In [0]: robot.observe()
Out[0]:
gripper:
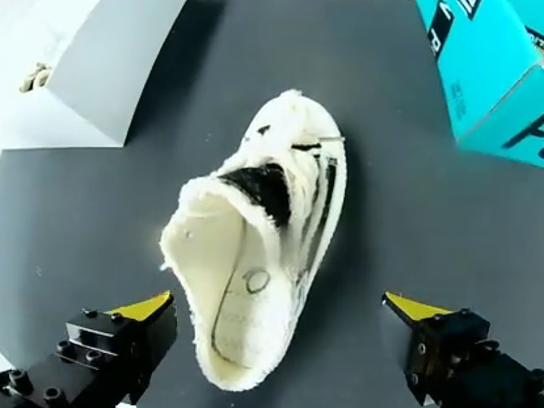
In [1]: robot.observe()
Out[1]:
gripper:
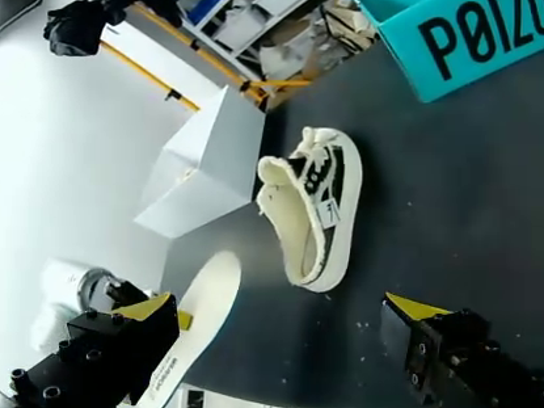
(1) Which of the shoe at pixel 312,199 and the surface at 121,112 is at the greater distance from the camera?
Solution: surface at 121,112
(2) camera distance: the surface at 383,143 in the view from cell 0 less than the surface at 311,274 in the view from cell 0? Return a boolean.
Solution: False
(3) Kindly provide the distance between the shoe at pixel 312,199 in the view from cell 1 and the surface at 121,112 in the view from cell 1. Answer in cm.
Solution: 184.9
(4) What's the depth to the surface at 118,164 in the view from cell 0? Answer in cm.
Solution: 30.0
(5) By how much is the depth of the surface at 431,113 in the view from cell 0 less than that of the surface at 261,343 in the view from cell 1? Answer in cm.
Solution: 12.6
